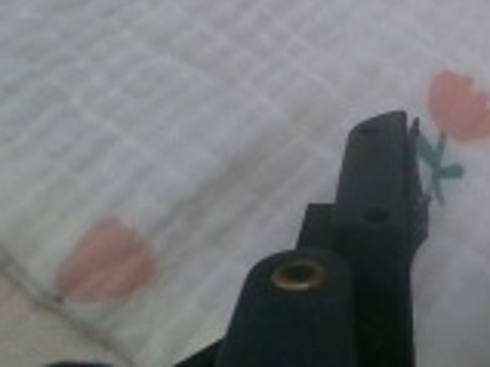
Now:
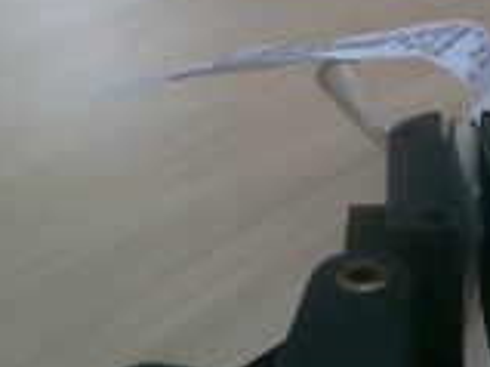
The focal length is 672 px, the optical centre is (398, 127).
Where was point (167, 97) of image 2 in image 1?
out of view
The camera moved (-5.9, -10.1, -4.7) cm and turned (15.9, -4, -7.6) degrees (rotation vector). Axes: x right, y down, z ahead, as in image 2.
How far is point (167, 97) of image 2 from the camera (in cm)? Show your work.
In image 1: out of view, so can't triangulate
Estimated depth: about 28.5 cm
